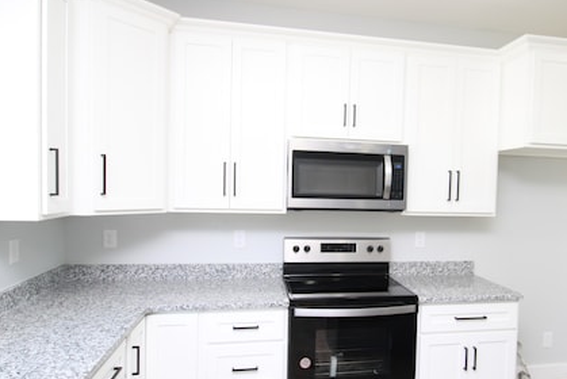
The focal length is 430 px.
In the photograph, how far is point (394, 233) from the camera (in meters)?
2.88

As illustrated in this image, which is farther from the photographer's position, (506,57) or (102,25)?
(506,57)

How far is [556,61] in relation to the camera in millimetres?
2432

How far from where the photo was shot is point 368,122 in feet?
8.37

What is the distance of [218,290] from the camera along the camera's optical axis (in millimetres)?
2499

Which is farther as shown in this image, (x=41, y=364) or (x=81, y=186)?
(x=81, y=186)

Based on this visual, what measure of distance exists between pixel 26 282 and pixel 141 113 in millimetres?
1018

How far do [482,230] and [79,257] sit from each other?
8.87 ft

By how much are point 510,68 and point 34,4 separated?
2.50m

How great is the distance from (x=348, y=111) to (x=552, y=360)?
2519 mm

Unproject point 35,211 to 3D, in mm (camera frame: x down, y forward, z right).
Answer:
(95, 1840, -971)

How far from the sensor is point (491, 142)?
2.62 metres

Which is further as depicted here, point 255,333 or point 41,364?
point 255,333

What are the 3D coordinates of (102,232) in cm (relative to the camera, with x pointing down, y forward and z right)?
(27, 278, -110)

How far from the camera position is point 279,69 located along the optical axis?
2.53 metres

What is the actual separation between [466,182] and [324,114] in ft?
3.30

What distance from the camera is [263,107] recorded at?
253 centimetres

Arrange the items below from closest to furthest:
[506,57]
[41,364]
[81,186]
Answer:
[41,364] < [81,186] < [506,57]

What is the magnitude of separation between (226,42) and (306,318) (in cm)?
159

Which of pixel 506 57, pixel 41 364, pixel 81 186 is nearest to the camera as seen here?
pixel 41 364

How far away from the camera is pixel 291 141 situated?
8.16 feet

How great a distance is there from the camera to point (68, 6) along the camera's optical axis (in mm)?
2079

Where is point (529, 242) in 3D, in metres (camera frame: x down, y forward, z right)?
(0.40, 3.00, 1.87)
